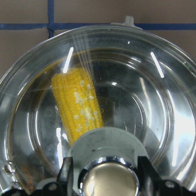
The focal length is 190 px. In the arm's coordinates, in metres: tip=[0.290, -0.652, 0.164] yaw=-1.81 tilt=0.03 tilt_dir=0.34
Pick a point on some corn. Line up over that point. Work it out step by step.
Corn: pixel (77, 101)
Spot straight below the gripper: (104, 166)
Gap right in the image ≈ -0.027 m
Gap up in the image ≈ 0.048 m
Image right, in the arm's axes = (cos(yaw), sin(yaw)) = (cos(-1.81), sin(-1.81)) = (-0.237, -0.972)
Image up, in the arm's axes = (-sin(yaw), cos(yaw)) = (0.972, -0.237)
Move = gap right × image right + gap up × image up = -0.027 × (-0.237, -0.972) + 0.048 × (0.972, -0.237) = (0.053, 0.015) m
New position = tip + move = (0.290, -0.652) + (0.053, 0.015) = (0.343, -0.637) m
Length of the move = √(0.053² + 0.015²) = 0.055 m
Lined up before the move (within 0.02 m)? 0.055 ≥ 0.02, so no
